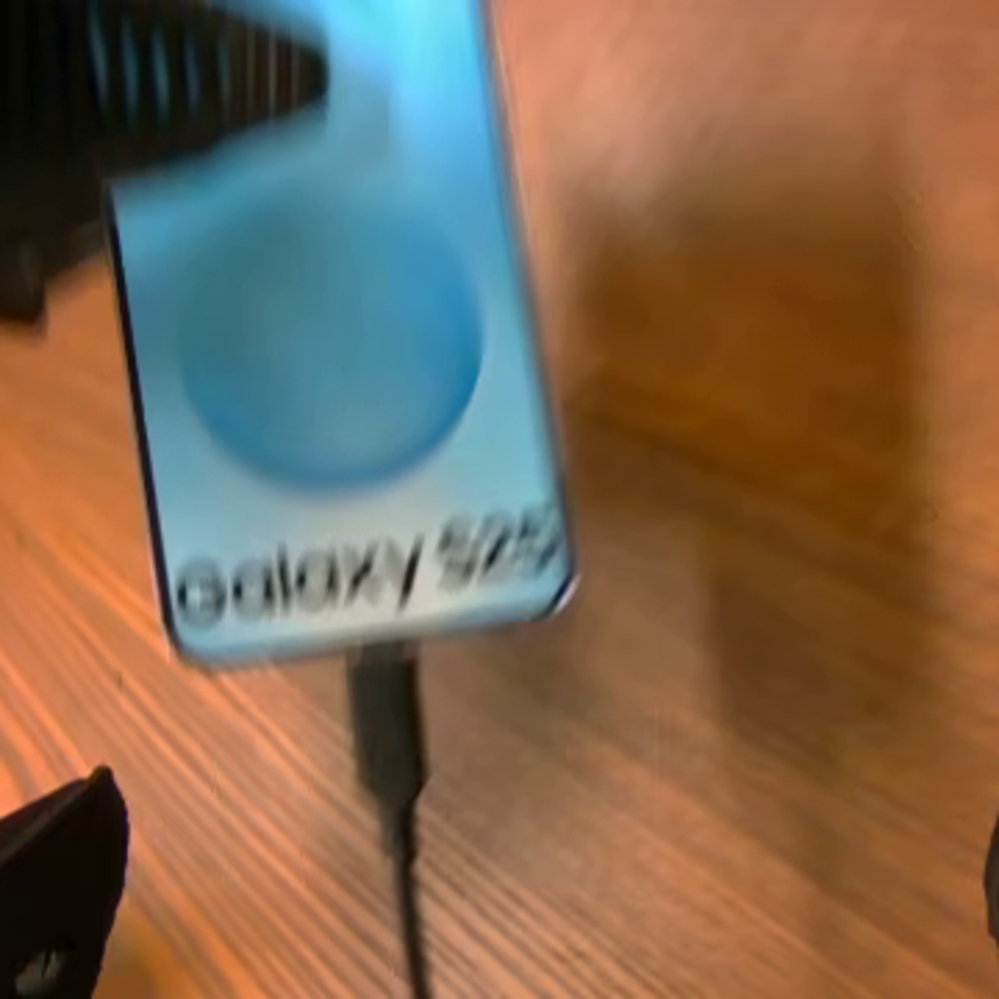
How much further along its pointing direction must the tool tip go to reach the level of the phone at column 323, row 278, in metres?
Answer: Roughly 0.076 m.
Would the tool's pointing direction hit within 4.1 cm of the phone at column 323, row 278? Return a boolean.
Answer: False
